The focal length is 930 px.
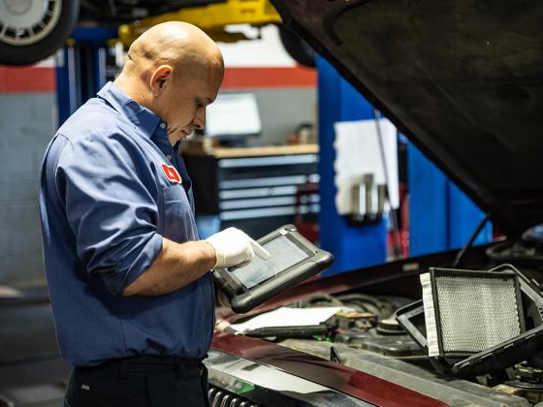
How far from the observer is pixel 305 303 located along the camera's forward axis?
102 inches

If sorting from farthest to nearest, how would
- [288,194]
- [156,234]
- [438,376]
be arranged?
[288,194], [438,376], [156,234]

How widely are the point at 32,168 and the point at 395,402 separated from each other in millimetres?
5610

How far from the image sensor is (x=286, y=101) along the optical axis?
923 centimetres

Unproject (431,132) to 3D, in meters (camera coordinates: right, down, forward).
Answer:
(0.47, -0.21, 2.73)

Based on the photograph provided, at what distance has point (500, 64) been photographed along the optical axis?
2.27 m

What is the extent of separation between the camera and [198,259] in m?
1.61

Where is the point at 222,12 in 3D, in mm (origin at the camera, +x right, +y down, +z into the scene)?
(-298, -1164, 5679)

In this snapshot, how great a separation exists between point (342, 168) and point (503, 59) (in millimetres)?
2323

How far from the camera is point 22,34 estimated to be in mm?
4331

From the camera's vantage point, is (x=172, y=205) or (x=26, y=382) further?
(x=26, y=382)

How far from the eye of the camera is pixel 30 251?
23.0 ft

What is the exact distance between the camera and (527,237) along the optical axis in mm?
2845

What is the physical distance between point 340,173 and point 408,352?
248cm

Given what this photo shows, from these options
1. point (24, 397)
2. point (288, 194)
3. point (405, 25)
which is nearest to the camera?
point (405, 25)

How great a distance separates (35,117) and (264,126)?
2.80 meters

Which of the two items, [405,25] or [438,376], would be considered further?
[405,25]

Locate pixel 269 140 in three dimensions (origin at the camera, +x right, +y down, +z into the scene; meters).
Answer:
(-0.02, -0.62, 9.19)

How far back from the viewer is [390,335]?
7.37 feet

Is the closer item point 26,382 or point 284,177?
point 26,382

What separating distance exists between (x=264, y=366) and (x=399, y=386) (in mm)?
297

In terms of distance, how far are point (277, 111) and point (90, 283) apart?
767 cm

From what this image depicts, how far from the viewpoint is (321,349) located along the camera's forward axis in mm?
2181
